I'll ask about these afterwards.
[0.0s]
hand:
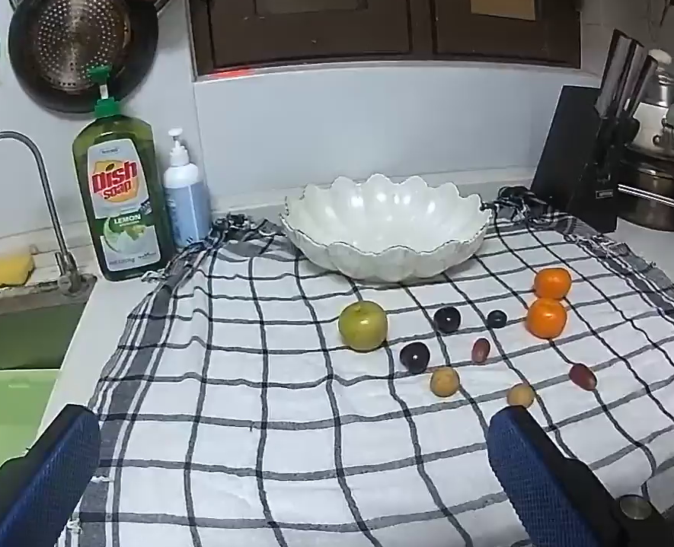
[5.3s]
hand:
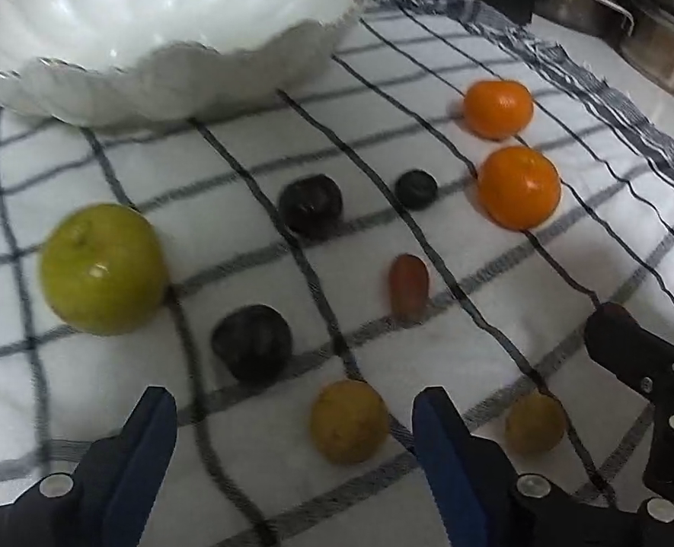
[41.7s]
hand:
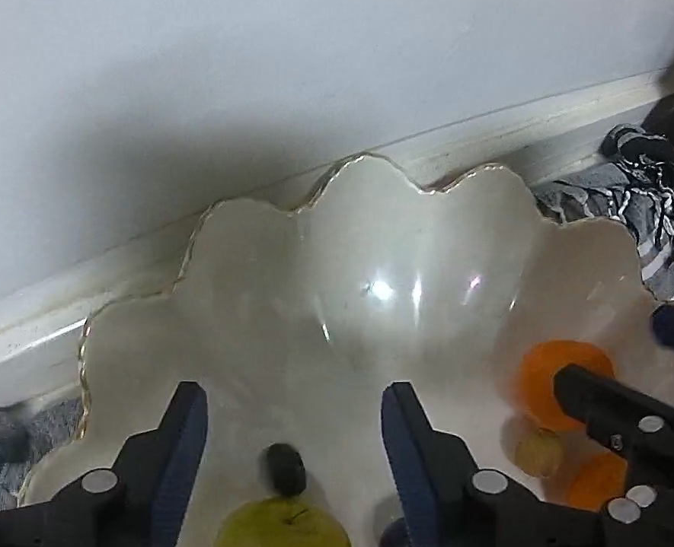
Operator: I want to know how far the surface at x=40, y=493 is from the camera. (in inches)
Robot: Estimated at 4.4 inches.
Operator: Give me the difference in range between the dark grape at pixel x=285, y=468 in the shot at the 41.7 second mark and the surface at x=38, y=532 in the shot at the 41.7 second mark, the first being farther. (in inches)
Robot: About 4.4 inches.
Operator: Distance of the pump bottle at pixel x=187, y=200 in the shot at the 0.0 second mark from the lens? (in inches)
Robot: It's about 24.6 inches away.
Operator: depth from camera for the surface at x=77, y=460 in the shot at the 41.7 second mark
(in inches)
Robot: 5.0 inches.
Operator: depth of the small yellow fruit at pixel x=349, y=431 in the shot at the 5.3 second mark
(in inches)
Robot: It's about 5.4 inches away.
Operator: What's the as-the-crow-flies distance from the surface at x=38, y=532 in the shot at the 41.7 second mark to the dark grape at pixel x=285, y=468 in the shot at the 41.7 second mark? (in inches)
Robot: Estimated: 4.7 inches.
